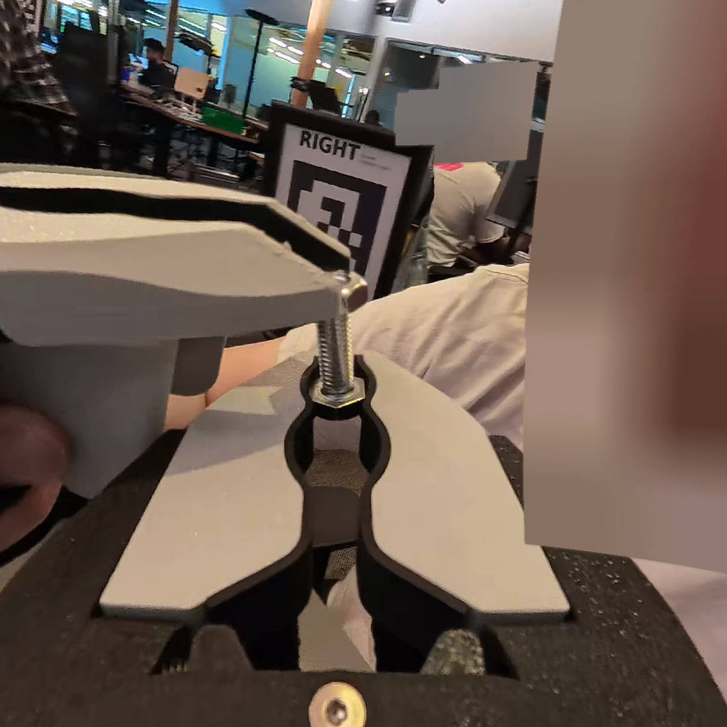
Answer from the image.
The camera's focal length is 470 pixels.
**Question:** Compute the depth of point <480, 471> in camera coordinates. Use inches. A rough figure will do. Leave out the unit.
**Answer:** 3

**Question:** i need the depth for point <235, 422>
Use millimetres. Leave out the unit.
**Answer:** 96

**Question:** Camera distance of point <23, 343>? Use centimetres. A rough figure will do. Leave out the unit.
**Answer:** 7

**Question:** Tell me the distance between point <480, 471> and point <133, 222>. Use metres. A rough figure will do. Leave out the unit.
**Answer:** 0.08

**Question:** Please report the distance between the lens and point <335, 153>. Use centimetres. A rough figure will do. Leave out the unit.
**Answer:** 69

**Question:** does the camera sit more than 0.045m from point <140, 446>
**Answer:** Yes.

